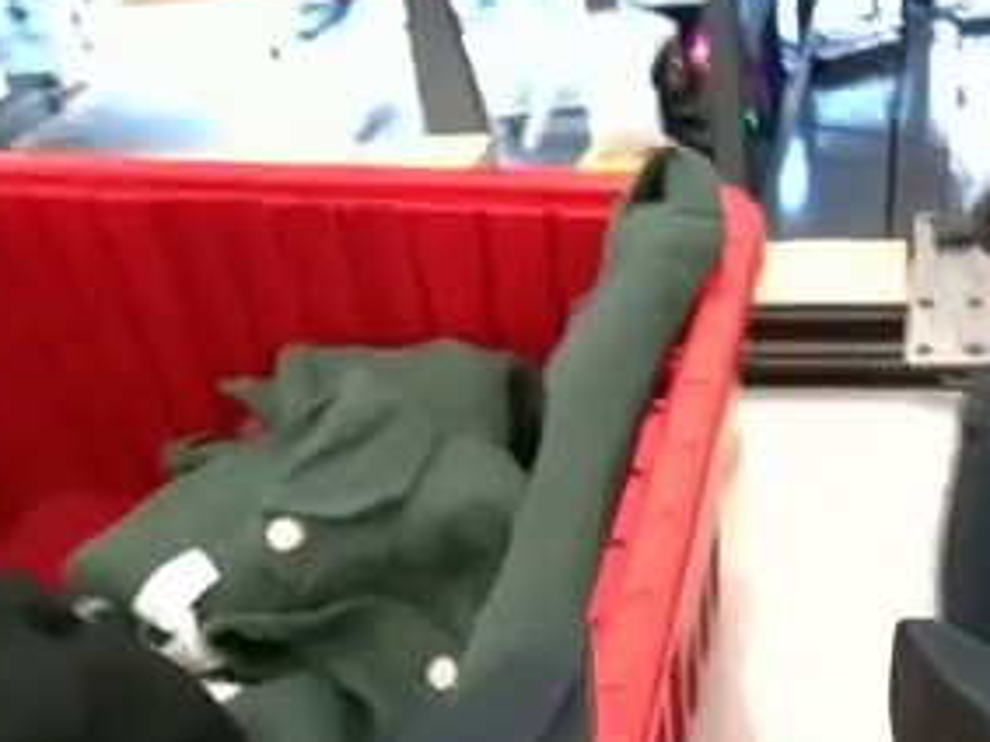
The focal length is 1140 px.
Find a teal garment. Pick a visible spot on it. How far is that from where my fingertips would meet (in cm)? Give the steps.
Where the fingertips would meet: pixel (741, 678), depth ≈ 11.0 cm
Teal garment: pixel (351, 509), depth ≈ 39.8 cm
Ahead = object depth − fingertip depth = 39.8 − 11.0 = 28.8 cm
Right of the fingertips ≈ -11.0 cm
Down from the fingertips ≈ -0.9 cm
Distance = √(ahead² + right² + down²) = √(28.8² + (-11.0)² + (-0.9)²) = 30.8 cm
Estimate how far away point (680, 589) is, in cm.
30.4
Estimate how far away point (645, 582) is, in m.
0.302
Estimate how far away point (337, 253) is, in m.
0.510
